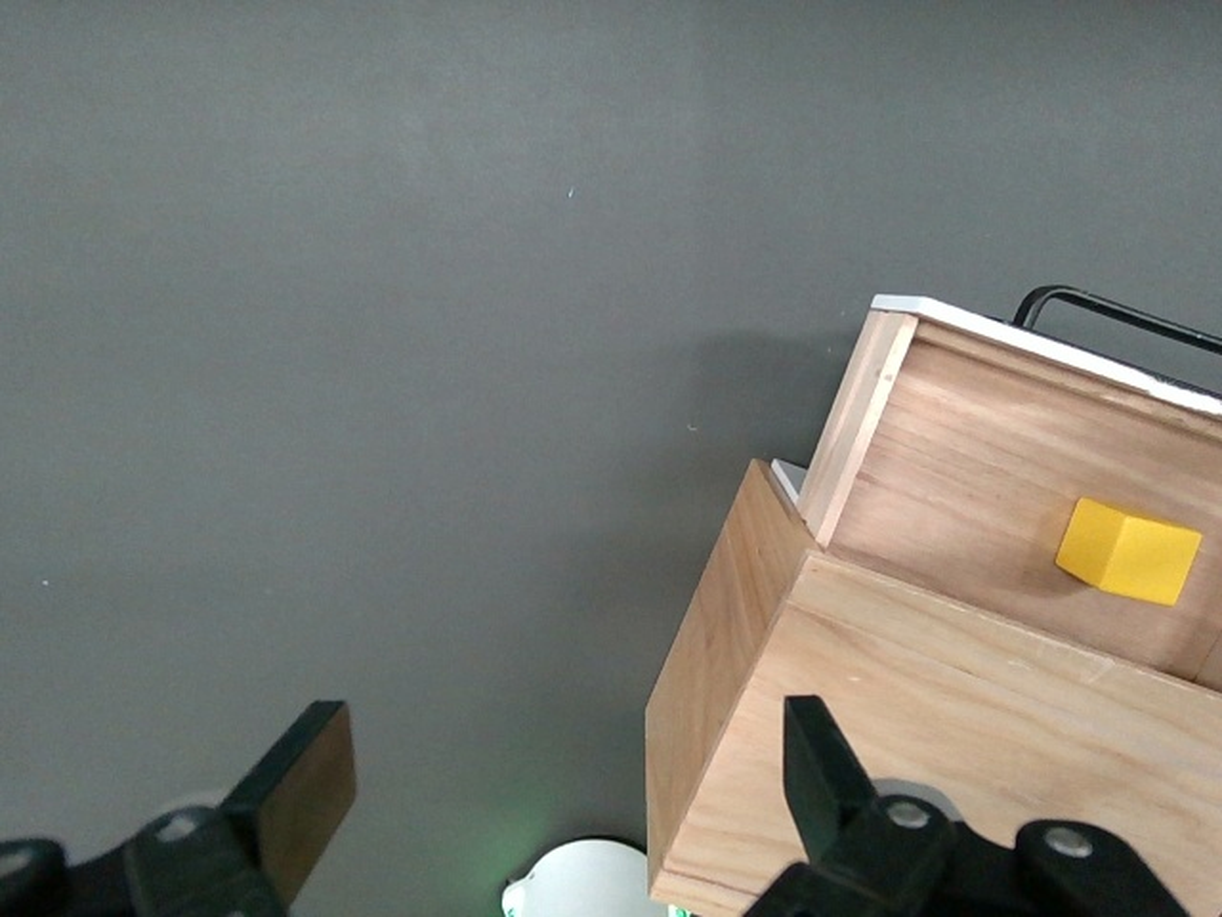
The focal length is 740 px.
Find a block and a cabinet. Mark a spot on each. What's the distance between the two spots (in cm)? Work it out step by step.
Block: at (1129, 551), depth ≈ 44.7 cm
Cabinet: at (917, 747), depth ≈ 43.6 cm
Difference in the image plane ≈ 17.7 cm
Depth difference = 44.7 - 43.6 = 1.1 cm
Total distance = sqrt(difference in the image plane^2 + depth difference^2) = sqrt(17.7^2 + 1.1^2) = 17.7 cm
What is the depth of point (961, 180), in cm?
54.6
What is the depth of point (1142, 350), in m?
0.576
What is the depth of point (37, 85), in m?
0.550
